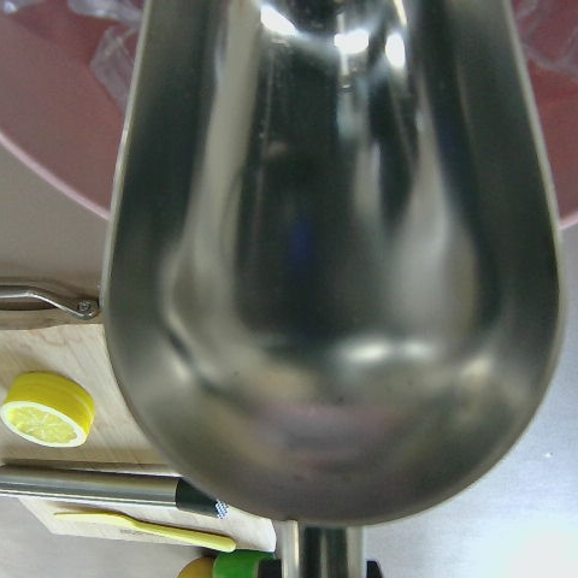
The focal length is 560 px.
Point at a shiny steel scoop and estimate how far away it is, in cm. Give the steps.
Position in the image: (259, 229)
Endpoints: (108, 262), (558, 262)
Apparent size = 558 - 108 = 450 px
True size ≈ 10.2 cm
Depth = focal length * true size / apparent size = 560 * 10.2 / 450 = 12.7 cm
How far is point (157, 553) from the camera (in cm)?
62.9
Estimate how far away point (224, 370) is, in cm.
12.2
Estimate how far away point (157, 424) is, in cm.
12.5
